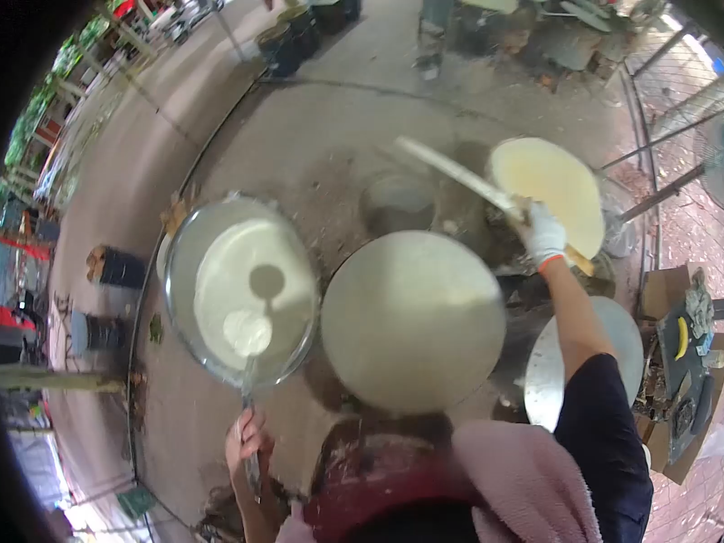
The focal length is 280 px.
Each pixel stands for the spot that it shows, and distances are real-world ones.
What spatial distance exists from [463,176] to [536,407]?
54.8 cm

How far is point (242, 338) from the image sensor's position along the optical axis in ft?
1.48

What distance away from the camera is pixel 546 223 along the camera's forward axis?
17.64 inches

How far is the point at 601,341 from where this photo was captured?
0.28m

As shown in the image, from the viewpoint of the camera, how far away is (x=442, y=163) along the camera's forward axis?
56.0 centimetres

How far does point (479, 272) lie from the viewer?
0.55m

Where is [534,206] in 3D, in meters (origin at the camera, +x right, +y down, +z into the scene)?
(0.333, -0.136, 0.462)

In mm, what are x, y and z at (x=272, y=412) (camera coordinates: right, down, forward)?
(-486, 704, 1247)

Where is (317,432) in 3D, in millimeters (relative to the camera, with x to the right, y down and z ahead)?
(-257, 815, 1255)

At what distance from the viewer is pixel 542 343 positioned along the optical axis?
508 millimetres

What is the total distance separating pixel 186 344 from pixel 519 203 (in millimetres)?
1009

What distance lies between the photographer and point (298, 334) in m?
0.78

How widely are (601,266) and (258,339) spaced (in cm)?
118.4

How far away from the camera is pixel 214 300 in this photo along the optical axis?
0.78 m

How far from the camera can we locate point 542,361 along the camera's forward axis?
497 mm
